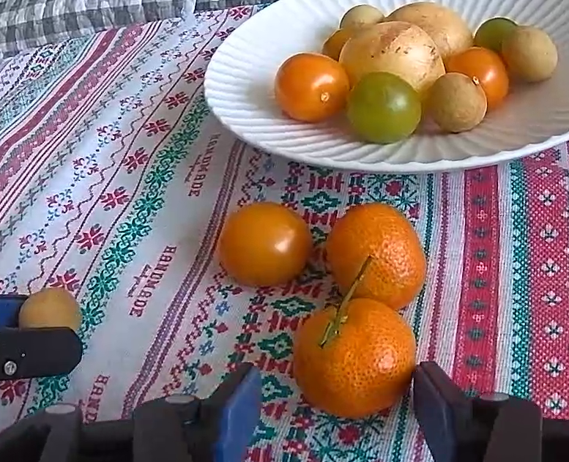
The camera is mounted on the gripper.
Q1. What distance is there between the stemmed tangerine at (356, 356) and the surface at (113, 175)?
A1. 19.9 centimeters

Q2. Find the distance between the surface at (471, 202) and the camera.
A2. 20.8 centimeters

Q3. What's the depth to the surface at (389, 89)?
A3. 21.0 centimeters

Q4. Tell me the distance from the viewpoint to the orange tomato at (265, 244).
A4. 20.2 centimeters

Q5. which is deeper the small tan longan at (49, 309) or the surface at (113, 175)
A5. the surface at (113, 175)

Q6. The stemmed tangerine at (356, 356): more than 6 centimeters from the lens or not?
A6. yes

